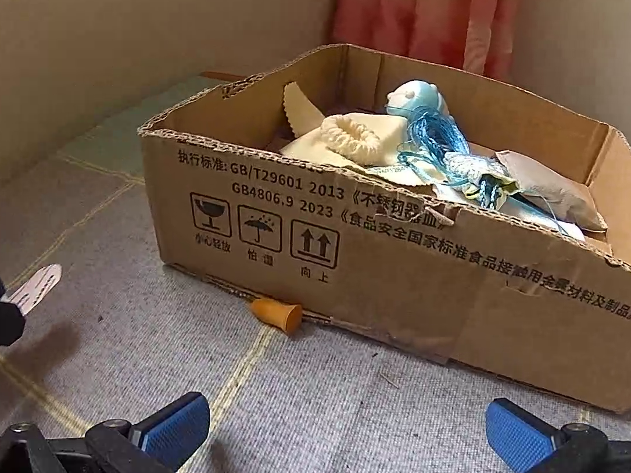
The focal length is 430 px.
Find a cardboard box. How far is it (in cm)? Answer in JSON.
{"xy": [422, 272], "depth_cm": 16.1}
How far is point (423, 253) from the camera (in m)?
0.156
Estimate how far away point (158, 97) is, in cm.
37.3
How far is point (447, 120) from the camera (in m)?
0.304
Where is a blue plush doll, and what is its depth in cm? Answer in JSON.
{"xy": [419, 101], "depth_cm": 29.8}
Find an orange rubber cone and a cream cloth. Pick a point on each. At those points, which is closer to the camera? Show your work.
Orange rubber cone: pixel (278, 314), depth ≈ 18.8 cm
Cream cloth: pixel (352, 139), depth ≈ 25.3 cm
Depths: 18.8 < 25.3
Closer to the camera: orange rubber cone
